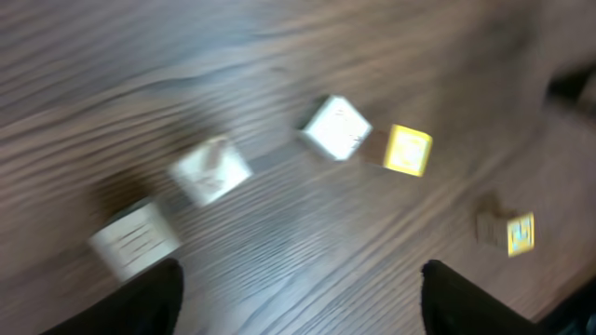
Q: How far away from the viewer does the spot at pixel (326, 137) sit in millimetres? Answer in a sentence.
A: The camera is separated from the spot at pixel (326, 137) by 183 mm.
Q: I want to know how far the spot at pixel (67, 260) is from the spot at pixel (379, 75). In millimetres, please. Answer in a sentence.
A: distance from the spot at pixel (67, 260) to the spot at pixel (379, 75) is roughly 235 mm
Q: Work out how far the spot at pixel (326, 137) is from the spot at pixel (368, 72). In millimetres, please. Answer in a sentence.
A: The estimated distance from the spot at pixel (368, 72) to the spot at pixel (326, 137) is 71 mm.
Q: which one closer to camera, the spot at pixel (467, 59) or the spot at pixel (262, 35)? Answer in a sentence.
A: Looking at the spot at pixel (467, 59) and the spot at pixel (262, 35), the camera sits closer to the spot at pixel (262, 35).
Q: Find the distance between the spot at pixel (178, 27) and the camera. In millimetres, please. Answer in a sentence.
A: In camera coordinates, the spot at pixel (178, 27) has a depth of 177 mm.
